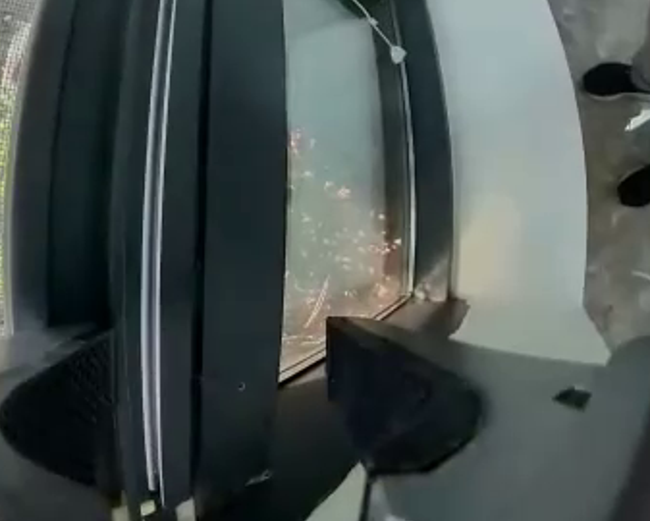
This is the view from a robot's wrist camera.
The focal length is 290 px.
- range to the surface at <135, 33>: 6.7 cm
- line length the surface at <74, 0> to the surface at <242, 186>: 9.9 cm
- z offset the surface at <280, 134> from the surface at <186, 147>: 3.2 cm
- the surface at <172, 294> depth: 10.7 cm
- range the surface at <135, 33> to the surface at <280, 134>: 7.4 cm
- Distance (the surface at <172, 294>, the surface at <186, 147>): 5.9 cm
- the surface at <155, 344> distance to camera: 10.6 cm
